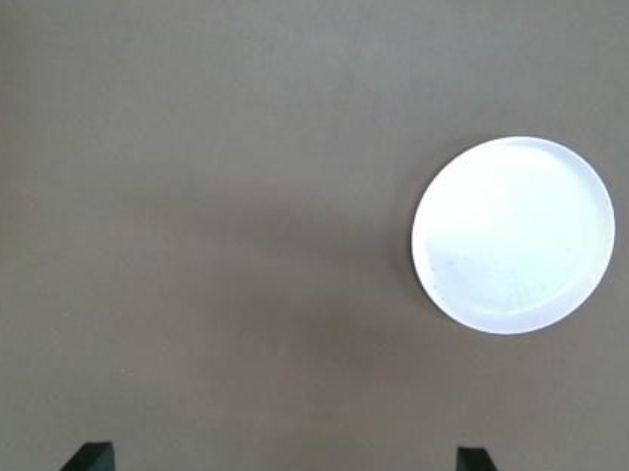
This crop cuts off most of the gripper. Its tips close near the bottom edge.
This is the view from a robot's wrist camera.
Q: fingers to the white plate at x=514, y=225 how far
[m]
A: It measures 0.431 m.
